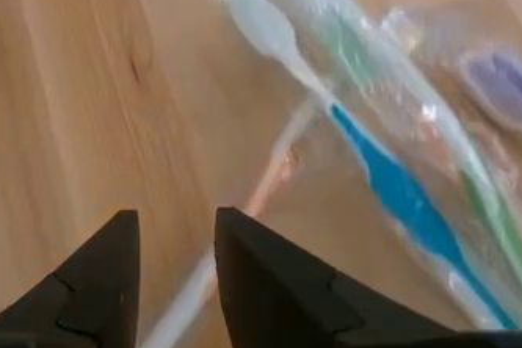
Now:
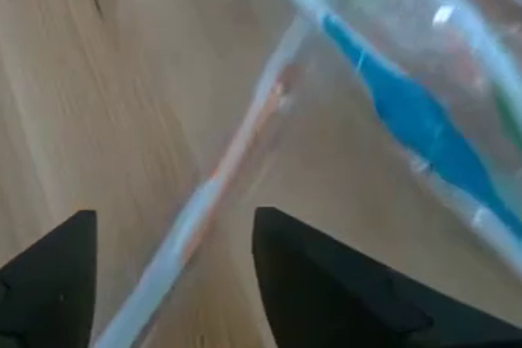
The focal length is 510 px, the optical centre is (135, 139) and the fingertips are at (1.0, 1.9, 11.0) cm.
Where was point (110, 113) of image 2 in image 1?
[142, 167]
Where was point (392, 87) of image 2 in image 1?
[383, 166]
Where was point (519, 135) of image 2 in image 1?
[483, 213]
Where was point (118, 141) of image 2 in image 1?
[147, 192]
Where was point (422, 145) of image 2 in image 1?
[405, 216]
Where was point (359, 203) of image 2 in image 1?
[353, 262]
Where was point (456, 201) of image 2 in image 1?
[432, 265]
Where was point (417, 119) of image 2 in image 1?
[402, 195]
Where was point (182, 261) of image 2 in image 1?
[201, 302]
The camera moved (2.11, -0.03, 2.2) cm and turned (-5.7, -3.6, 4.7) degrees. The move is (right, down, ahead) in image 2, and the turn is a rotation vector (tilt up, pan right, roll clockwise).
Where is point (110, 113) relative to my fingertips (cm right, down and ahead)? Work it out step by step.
Same point in image 1: (142, 167)
Lens distortion: small
Without the rotation = (142, 167) rotated by (5.7, 3.6, -4.7) degrees = (174, 114)
Shift in x = 174 − 110 = 64 px
Pixels from centre = 174 − 135 = 39 px
Depth = (focal length × move right − pixels from centre × move ahead) / shift = (510 × 2.11 − 39 × 2.2) / 64 = (1076.1 − 85.8) / 64 = 990.3 / 64 = 15.5 cm
Right of the camera = (x − centre x) × depth / focal length = (110 − 135) × 15.5 / 510 = -0.8 cm
Down from the camera = (y − centre y) × depth / focal length = (113 − 139) × 15.5 / 510 = -0.8 cm
From the fingertips = (right, down, depth) − fingertips = (-0.8, -0.8, 15.5) − (1.0, 1.9, 11.0) = (-1.8, -2.7, 4.5) cm
Between the fingers? no
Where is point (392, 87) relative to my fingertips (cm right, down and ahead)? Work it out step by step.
Same point in image 1: (383, 166)
Lens distortion: small
Without the rotation = (383, 166) rotated by (5.7, 3.6, -4.7) degrees = (424, 93)
Shift in x = 424 − 392 = 32 px
Pixels from centre = 424 − 135 = 289 px
Depth = (focal length × move right − pixels from centre × move ahead) / shift = (510 × 2.11 − 289 × 2.2) / 32 = (1076.1 − 635.8) / 32 = 440.3 / 32 = 13.8 cm
Right of the camera = (x − centre x) × depth / focal length = (392 − 135) × 13.8 / 510 = 7.0 cm
Down from the camera = (y − centre y) × depth / focal length = (87 − 139) × 13.8 / 510 = -1.4 cm
From the fingertips = (right, down, depth) − fingertips = (7.0, -1.4, 13.8) − (1.0, 1.9, 11.0) = (6.0, -3.3, 2.8) cm
Between the fingers? no
